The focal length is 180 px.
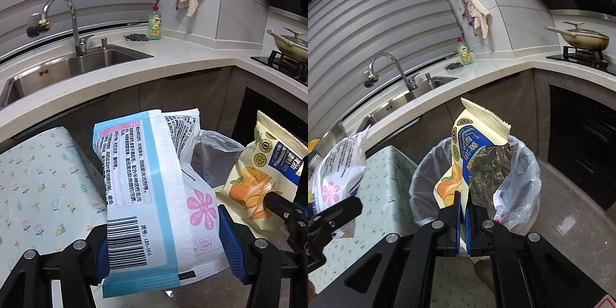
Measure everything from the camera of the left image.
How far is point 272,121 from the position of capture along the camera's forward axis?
178mm

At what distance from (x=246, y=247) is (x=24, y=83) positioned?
962mm

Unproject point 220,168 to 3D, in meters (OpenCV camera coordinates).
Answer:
(0.156, 0.033, 0.408)

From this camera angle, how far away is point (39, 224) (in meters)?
0.233

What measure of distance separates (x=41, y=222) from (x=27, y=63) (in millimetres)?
838

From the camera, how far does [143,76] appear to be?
0.507 meters

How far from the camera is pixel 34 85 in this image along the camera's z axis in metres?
0.698

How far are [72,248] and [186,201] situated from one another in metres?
0.064

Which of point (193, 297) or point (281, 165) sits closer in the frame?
point (281, 165)

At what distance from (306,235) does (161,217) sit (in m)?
0.099

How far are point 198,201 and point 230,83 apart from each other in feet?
2.874

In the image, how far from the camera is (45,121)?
15.94 inches

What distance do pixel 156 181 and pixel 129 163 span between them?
0.063ft

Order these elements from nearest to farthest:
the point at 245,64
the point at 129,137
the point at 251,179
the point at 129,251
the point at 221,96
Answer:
the point at 129,251
the point at 129,137
the point at 251,179
the point at 245,64
the point at 221,96

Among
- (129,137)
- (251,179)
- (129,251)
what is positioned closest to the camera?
(129,251)

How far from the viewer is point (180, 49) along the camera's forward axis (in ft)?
2.355

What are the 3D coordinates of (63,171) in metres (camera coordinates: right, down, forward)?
(-0.171, 0.031, 0.311)

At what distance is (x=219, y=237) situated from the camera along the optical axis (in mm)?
92

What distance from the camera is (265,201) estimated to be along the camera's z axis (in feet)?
0.530

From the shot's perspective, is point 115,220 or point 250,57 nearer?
point 115,220

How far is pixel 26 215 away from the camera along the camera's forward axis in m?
0.242

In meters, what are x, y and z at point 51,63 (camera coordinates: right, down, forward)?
(-0.501, -0.433, 0.703)

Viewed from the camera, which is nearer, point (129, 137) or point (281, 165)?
point (129, 137)
